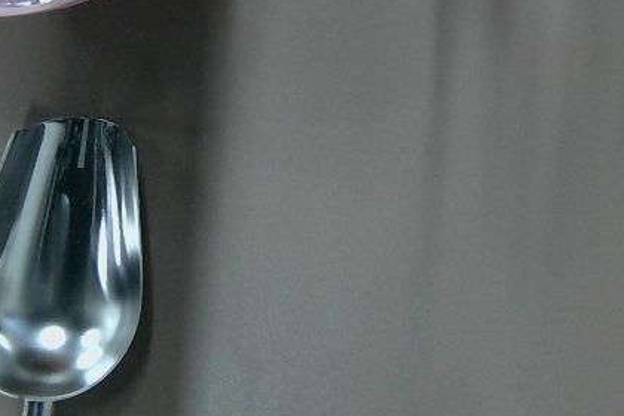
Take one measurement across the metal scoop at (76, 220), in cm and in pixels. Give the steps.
True size ≈ 14.9 cm
Endpoints: (17, 396), (109, 124)
Size in the image = sqrt((109 - 17)^2 + (396 - 124)^2) = 287 px
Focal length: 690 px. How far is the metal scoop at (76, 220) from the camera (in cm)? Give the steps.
Depth = focal length * true size / size in the image = 690 * 14.9 / 287 = 35.8 cm
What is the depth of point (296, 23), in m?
0.396
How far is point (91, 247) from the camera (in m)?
0.378
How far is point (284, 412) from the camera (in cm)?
39.4
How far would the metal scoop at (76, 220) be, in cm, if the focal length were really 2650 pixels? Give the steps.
Depth = focal length * true size / size in the image = 2650 * 14.9 / 287 = 137.6 cm
